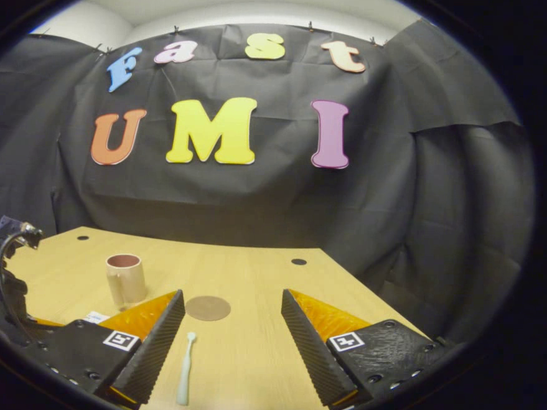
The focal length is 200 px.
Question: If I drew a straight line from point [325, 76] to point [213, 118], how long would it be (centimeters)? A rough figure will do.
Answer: 56 centimeters

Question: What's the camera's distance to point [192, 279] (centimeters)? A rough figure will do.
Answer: 44 centimeters

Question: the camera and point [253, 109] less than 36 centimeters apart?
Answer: No

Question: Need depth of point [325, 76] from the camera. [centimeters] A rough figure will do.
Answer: 72 centimeters

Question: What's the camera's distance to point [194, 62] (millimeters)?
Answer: 699 millimeters

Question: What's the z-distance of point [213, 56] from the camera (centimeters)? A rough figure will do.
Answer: 71 centimeters

